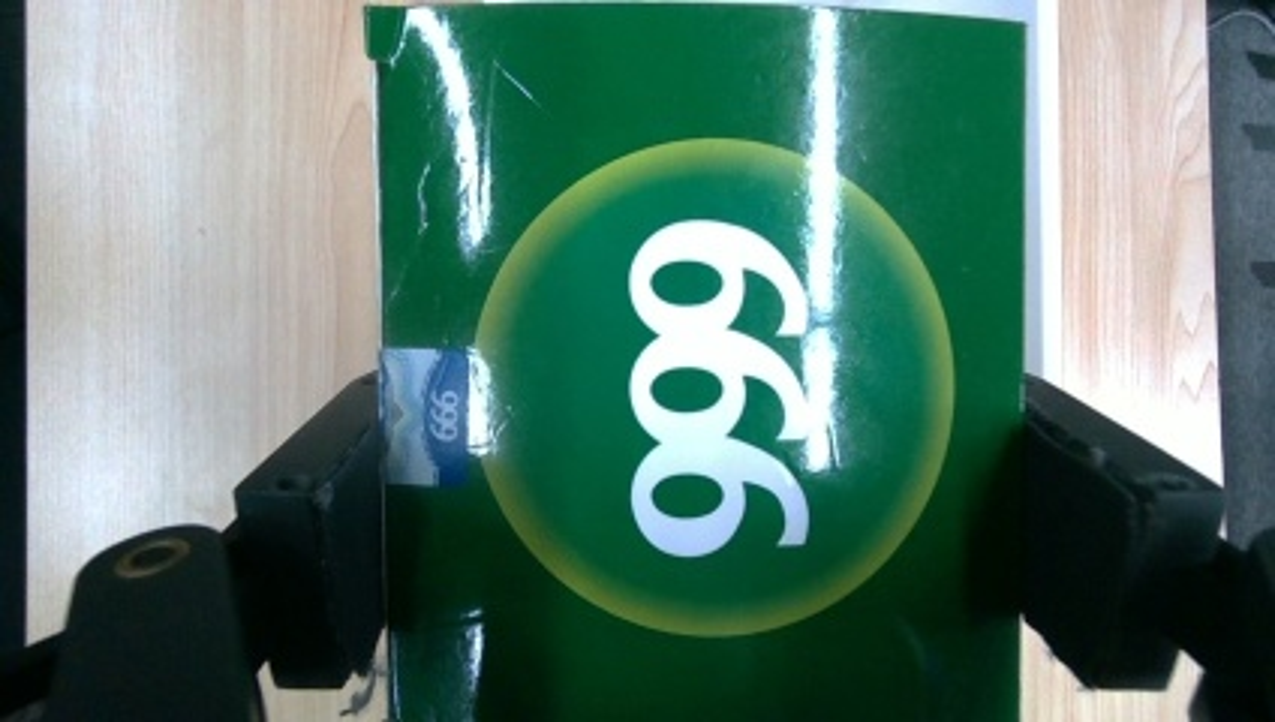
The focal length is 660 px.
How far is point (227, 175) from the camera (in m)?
0.275
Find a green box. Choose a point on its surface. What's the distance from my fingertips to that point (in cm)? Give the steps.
Where the fingertips would meet: pixel (687, 398), depth ≈ 11.2 cm
Green box: pixel (702, 188), depth ≈ 7.5 cm
Ahead = object depth - fingertip depth = 7.5 - 11.2 = -3.7 cm
Right of the fingertips ≈ -0.1 cm
Down from the fingertips ≈ -2.6 cm
Total distance = √(ahead² + right² + down²) = √((-3.7)² + (-0.1)² + (-2.6)²) = 4.5 cm
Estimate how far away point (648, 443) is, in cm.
7.6
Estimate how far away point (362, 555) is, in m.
0.072
